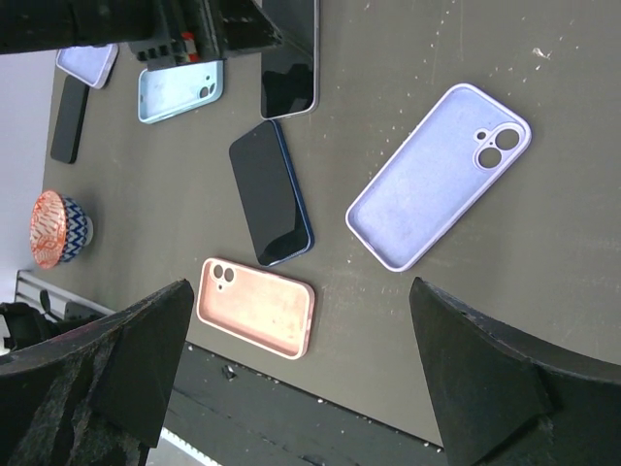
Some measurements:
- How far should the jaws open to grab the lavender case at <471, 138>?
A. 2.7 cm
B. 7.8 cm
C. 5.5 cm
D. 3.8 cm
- B.
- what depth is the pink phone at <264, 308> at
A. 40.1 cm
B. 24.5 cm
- A.
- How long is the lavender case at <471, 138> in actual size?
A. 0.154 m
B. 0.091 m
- A.
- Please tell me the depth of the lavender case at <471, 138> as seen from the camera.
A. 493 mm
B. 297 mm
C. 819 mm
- B.
